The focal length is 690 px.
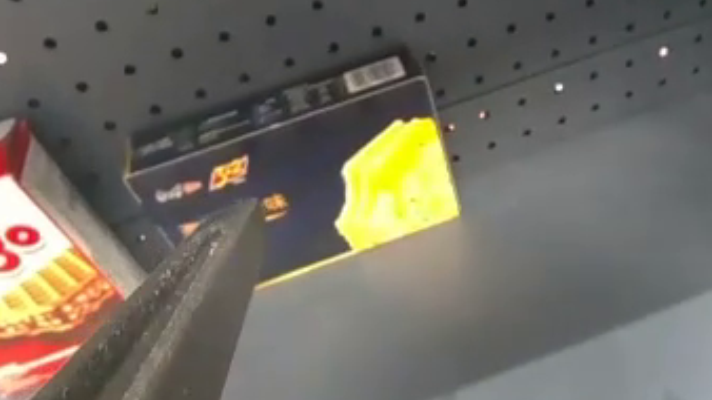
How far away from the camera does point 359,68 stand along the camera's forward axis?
15.76 inches

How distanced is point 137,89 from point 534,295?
0.23 m

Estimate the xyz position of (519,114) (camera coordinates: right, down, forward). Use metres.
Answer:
(0.104, -0.055, 0.437)

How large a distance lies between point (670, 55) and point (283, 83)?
244 mm

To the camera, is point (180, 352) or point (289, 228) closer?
point (180, 352)

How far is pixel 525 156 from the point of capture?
455 mm

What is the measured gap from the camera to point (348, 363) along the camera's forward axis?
0.38 m

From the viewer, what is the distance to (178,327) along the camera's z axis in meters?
0.09

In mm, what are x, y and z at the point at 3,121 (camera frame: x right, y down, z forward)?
(-170, -37, 378)

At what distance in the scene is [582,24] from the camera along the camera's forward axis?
40.6cm

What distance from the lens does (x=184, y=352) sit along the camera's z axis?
91mm

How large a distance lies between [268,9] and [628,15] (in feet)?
0.69

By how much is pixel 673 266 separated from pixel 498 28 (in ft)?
0.55

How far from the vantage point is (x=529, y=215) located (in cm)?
41.7

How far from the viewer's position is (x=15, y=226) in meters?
0.35

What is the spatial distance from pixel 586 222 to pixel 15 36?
305 mm

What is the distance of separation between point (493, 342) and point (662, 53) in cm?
22.2

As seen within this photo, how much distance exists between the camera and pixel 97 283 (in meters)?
0.39

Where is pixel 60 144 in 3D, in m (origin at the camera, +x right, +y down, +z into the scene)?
(-0.150, -0.027, 0.393)

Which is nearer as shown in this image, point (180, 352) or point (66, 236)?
point (180, 352)
